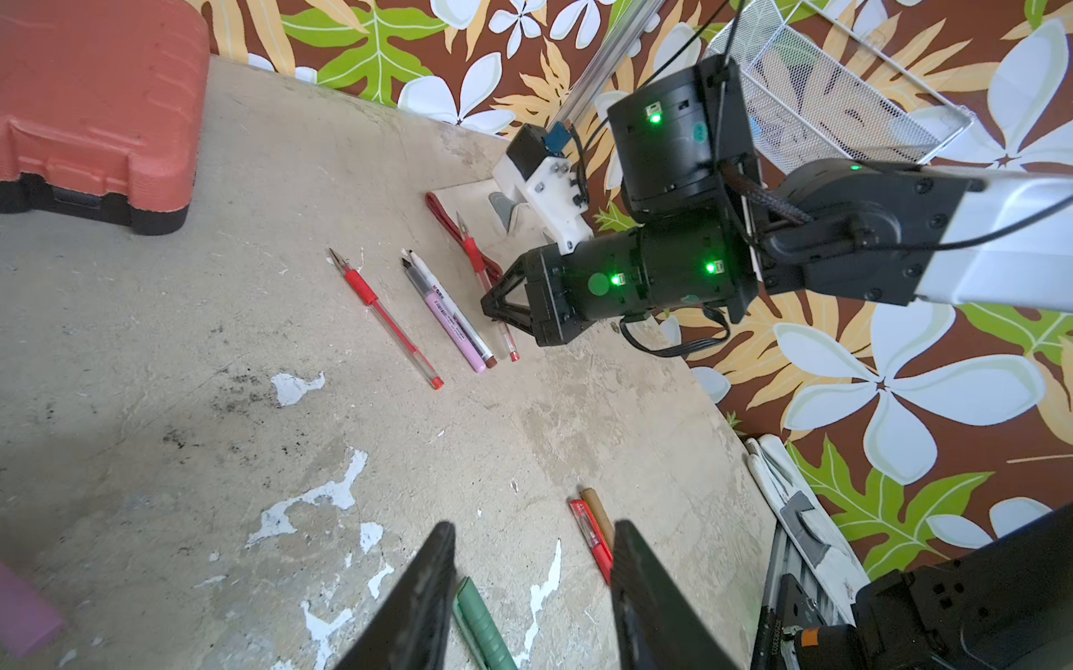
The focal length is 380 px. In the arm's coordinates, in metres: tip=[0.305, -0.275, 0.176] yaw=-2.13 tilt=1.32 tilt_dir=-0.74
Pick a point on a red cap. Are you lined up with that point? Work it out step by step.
Red cap: at (590, 534)
Spot straight below the gripper: (341, 647)
Error right in the picture ~ 0.170 m
Error up in the picture ~ 0.079 m
Picture right, in the arm's axes = (cos(yaw), sin(yaw)) = (cos(-2.13), sin(-2.13)) = (-0.531, -0.848)
Picture up, in the arm's axes = (-sin(yaw), cos(yaw)) = (0.848, -0.531)
Move = error right * picture right + error up * picture up = 0.170 * (-0.531, -0.848) + 0.079 * (0.848, -0.531) = (-0.023, -0.186) m
New position = tip + move = (0.305, -0.275) + (-0.023, -0.186) = (0.282, -0.461) m
Length of the move = sqrt((-0.023)**2 + (-0.186)**2) = 0.187 m
Lined up (within 0.02 m)? 0.187 >= 0.02, so no
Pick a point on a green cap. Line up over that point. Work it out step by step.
Green cap: at (482, 627)
Spot straight below the gripper: (341, 647)
Error right in the picture ~ 0.072 m
Error up in the picture ~ 0.012 m
Picture right, in the arm's axes = (cos(yaw), sin(yaw)) = (cos(-2.13), sin(-2.13)) = (-0.531, -0.848)
Picture up, in the arm's axes = (-sin(yaw), cos(yaw)) = (0.848, -0.531)
Move = error right * picture right + error up * picture up = 0.072 * (-0.531, -0.848) + 0.012 * (0.848, -0.531) = (-0.028, -0.067) m
New position = tip + move = (0.305, -0.275) + (-0.028, -0.067) = (0.277, -0.342) m
Length of the move = sqrt((-0.028)**2 + (-0.067)**2) = 0.073 m
Lined up before moving (within 0.02 m)? 0.073 >= 0.02, so no
